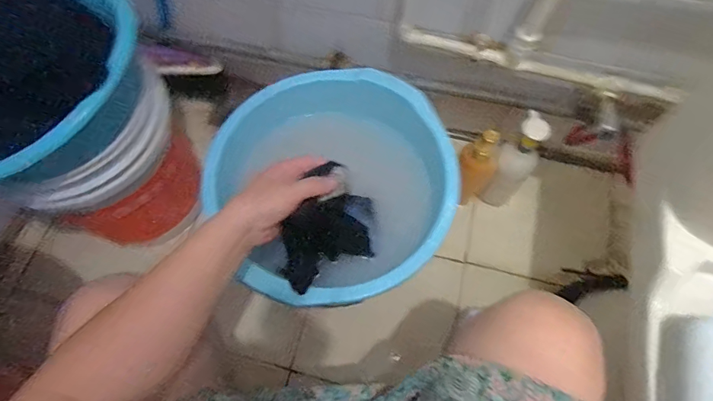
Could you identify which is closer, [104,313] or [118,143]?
[104,313]

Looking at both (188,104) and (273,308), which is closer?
(273,308)

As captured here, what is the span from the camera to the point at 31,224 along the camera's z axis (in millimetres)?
632

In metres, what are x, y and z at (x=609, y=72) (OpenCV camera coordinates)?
(0.448, -0.226, 0.756)

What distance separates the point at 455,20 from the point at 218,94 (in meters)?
0.638

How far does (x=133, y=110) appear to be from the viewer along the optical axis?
1.998ft

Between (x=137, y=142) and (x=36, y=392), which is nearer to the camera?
(x=36, y=392)

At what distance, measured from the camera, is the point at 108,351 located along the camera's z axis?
367mm

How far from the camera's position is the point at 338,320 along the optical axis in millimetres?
907

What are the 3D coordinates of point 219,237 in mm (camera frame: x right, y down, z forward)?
(-131, 35, 409)

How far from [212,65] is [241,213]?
72.3cm

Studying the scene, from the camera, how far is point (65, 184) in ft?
1.925

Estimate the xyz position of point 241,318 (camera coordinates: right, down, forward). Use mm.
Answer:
(-225, 229, 834)

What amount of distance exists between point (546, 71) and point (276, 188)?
0.561 meters

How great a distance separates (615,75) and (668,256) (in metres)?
0.390

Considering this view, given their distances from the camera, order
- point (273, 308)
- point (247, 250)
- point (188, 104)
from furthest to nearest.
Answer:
point (188, 104) → point (273, 308) → point (247, 250)

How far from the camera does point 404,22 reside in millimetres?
724

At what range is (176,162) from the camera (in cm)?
110.3

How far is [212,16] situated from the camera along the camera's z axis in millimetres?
938

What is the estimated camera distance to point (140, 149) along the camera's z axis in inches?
25.83

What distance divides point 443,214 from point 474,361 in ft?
0.689

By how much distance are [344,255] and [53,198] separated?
1.362ft

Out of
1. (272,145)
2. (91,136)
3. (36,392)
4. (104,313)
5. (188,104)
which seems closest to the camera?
(36,392)
